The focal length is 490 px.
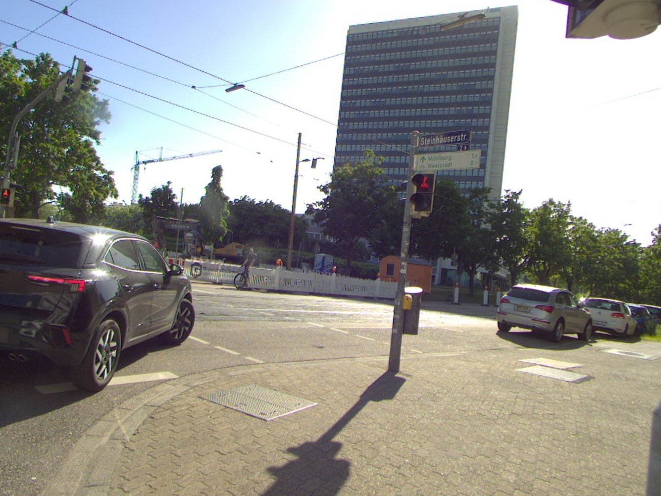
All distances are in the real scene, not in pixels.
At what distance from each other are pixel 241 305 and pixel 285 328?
13.1 ft

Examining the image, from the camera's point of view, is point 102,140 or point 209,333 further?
point 102,140

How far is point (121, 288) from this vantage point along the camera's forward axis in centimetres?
494

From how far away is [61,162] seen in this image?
29.4 metres

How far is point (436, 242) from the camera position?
47361mm

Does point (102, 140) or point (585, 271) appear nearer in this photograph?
point (102, 140)

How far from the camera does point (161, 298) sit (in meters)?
6.12

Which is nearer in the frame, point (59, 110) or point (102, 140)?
point (59, 110)

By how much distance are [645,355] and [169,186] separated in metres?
38.2

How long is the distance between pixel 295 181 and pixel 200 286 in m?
16.1

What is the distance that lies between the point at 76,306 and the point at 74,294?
12cm

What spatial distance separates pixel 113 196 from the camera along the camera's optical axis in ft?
132

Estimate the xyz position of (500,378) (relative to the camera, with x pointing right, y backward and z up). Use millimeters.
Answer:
(2699, -7848, -2003)

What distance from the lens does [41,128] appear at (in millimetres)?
32348

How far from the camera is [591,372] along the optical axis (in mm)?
9744

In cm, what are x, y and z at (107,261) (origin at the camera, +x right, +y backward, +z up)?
(-226, -486, -13)

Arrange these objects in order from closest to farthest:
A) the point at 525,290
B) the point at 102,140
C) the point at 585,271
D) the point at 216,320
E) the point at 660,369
1. the point at 216,320
2. the point at 660,369
3. the point at 525,290
4. the point at 102,140
5. the point at 585,271

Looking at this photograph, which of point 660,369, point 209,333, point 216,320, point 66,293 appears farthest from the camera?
point 660,369

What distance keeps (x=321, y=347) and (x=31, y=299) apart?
221 inches

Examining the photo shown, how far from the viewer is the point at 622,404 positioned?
23.0ft

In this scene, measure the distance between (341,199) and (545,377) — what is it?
2755cm

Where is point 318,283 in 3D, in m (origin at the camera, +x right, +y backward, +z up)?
(-0.66, -25.61, -1.79)

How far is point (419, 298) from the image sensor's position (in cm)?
4107
